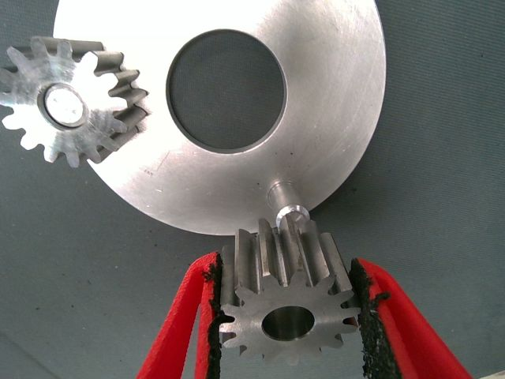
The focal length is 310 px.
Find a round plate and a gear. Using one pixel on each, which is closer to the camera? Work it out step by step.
Round plate: pixel (197, 189), depth ≈ 14.4 cm
Gear: pixel (72, 99), depth ≈ 9.8 cm
Comparison: 9.8 < 14.4
Answer: gear
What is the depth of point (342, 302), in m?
0.083
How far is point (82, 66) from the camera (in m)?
0.094
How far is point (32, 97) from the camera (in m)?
0.097
